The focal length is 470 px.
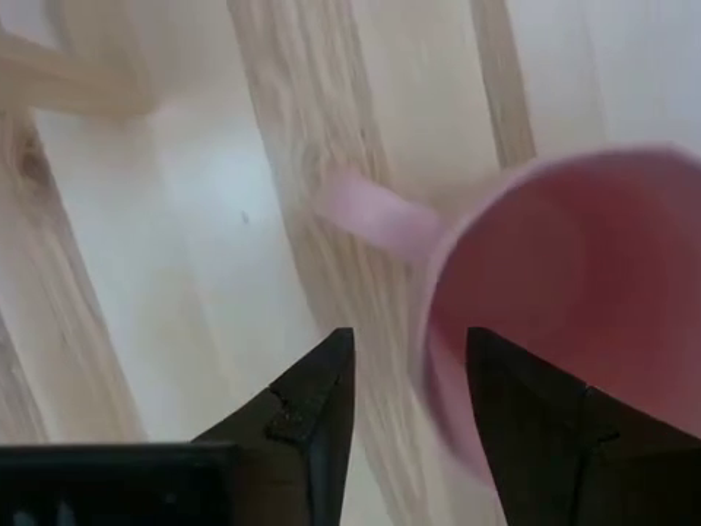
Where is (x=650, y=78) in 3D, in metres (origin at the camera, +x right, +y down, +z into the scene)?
(0.121, -0.075, 0.186)

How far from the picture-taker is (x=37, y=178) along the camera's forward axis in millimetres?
196

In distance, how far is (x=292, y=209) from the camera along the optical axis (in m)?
0.20

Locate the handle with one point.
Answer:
[371,212]

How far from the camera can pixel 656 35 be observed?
18.3 cm

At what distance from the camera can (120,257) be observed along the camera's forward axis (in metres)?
0.20

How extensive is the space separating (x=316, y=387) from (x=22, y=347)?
19.4 centimetres

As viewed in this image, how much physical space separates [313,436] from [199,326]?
155mm

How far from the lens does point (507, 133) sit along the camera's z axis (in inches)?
7.49

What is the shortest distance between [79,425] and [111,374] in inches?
1.23

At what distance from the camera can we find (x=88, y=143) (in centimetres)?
19.2

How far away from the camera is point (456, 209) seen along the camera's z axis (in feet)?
0.64

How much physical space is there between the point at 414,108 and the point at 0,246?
18.1 centimetres

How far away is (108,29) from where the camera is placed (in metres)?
0.18

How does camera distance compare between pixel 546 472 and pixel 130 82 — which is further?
pixel 130 82

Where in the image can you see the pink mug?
(627, 306)

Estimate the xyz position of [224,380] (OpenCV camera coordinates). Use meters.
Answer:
(-0.055, 0.052, 0.209)
